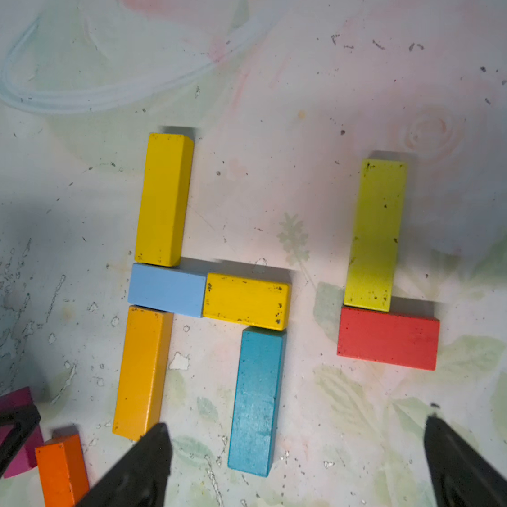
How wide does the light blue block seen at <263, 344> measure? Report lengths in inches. Approximately 1.2 in
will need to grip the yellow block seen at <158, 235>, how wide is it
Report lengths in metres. Approximately 0.033 m
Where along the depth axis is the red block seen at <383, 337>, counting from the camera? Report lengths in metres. Approximately 0.191 m
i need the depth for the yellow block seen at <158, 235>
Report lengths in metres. Approximately 0.223 m
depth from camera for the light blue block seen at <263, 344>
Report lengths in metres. Approximately 0.207 m
